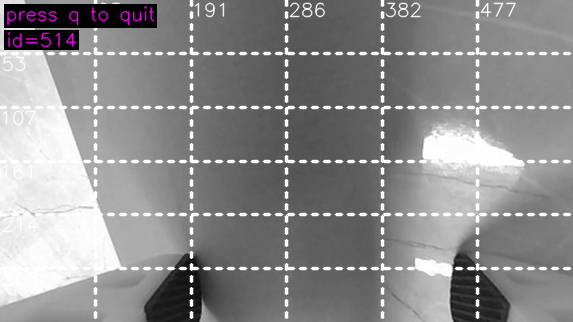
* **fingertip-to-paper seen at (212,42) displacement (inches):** 0.7 left, 1.8 up, 0.2 forward
